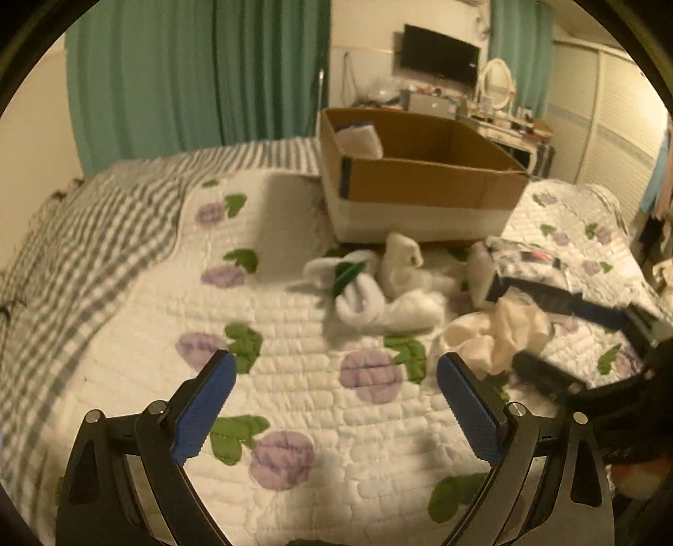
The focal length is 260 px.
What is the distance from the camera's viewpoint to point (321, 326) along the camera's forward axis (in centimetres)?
20.6

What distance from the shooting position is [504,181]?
208mm

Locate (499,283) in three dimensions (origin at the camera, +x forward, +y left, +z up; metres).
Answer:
(0.188, -0.140, -0.001)

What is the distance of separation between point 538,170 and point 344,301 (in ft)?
8.703

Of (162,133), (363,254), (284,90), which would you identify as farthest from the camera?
(284,90)

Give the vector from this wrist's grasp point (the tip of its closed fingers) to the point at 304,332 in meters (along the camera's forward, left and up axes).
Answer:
(0.072, 0.023, -0.005)

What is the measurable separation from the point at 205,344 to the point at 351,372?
0.115 metres

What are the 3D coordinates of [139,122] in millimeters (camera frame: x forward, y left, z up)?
(738, 860, 708)

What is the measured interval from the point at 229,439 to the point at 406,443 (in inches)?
4.63

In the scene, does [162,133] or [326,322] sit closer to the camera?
[326,322]

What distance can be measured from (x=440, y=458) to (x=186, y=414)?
6.18 inches

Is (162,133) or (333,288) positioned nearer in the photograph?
(333,288)

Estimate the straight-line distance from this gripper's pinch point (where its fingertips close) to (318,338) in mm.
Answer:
70

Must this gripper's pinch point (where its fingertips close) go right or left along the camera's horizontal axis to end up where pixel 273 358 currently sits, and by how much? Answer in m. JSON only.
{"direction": "left", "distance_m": 0.045}

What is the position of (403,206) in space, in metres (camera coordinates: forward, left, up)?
(0.219, -0.062, 0.068)

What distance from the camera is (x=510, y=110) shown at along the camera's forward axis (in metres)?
1.612

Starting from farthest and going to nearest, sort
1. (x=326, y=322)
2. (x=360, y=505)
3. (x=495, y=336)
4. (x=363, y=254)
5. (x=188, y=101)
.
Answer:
(x=188, y=101) → (x=363, y=254) → (x=326, y=322) → (x=495, y=336) → (x=360, y=505)

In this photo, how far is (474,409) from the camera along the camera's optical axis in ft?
0.243

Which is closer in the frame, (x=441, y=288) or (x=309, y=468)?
(x=309, y=468)

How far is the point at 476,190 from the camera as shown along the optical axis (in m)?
0.213

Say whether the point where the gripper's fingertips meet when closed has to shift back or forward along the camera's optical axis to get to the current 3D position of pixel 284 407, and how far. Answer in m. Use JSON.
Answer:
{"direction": "forward", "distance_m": 0.030}

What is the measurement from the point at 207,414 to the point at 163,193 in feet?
1.180

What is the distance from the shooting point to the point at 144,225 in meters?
0.244

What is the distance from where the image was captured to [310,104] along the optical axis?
1.749 meters

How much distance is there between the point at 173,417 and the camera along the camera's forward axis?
0.061 m

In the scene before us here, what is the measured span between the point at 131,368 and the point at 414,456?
0.688ft

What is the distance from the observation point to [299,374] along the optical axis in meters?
0.179
